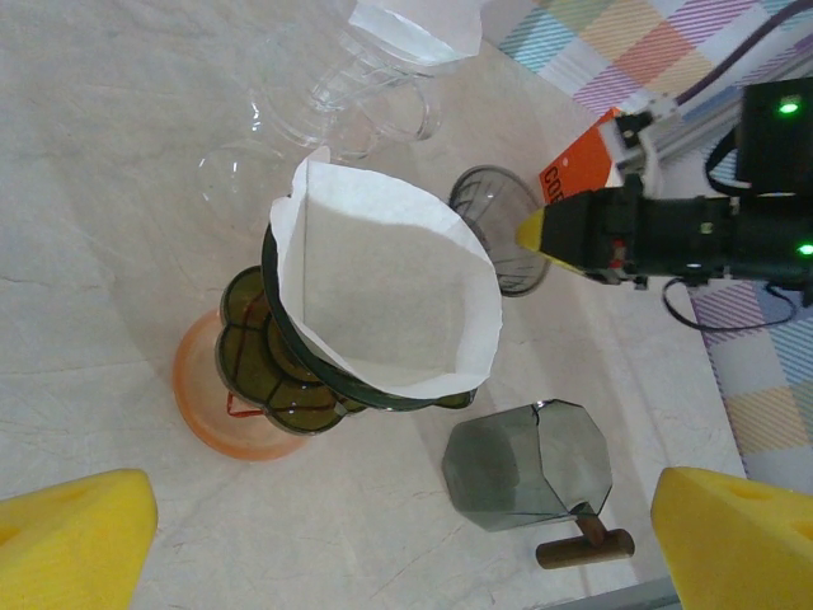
the way the dark green dripper at (x=273, y=370) has to move sideways to be horizontally centred in the shot: right.
To get the white coffee filter at (x=381, y=286) to the position of the dark green dripper at (x=273, y=370), move it in camera terms 2.1 in left, 1.6 in down and 0.2 in forward.
